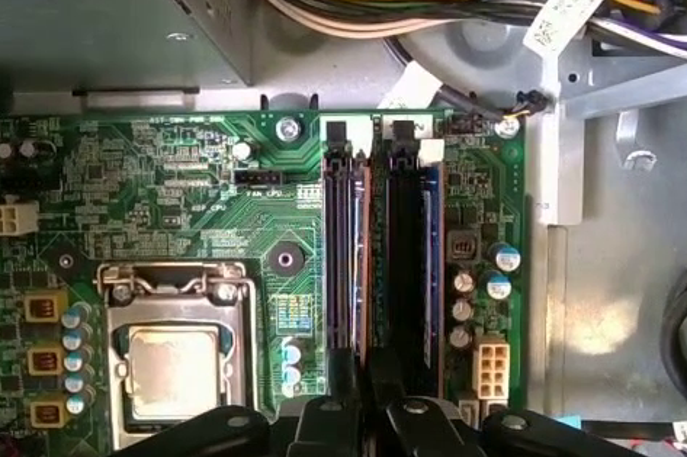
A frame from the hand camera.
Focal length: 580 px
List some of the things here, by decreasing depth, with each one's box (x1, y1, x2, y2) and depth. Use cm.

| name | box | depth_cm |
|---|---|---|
| metal bracket | [529, 109, 585, 226] | 19.5 |
| black cable | [581, 419, 674, 441] | 18.9 |
| black cable | [385, 36, 504, 120] | 18.7 |

